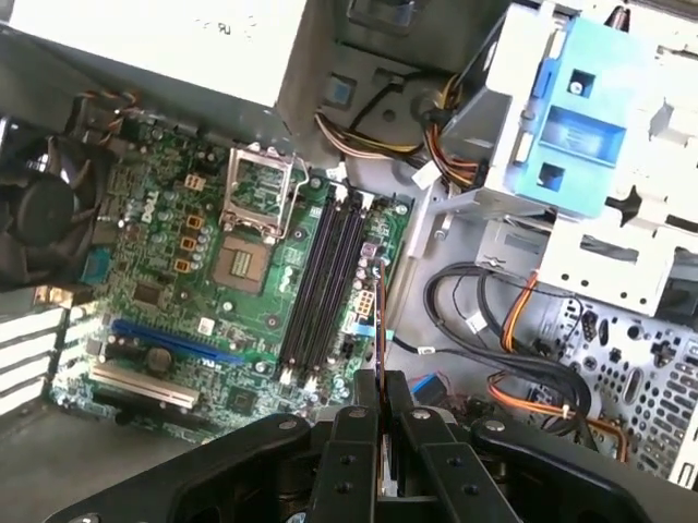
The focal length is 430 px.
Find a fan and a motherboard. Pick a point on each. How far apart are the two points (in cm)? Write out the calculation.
Fan: pixel (55, 177), depth ≈ 24.7 cm
Motherboard: pixel (236, 275), depth ≈ 34.9 cm
Offset in the image plane ≈ 9.9 cm
Depth offset = 34.9 − 24.7 = 10.2 cm
Total distance = √(offset in the image plane² + depth offset²) = √(9.9² + 10.2²) = 14.2 cm
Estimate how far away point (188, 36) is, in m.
0.199
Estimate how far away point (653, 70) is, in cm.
19.9
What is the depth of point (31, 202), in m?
0.235
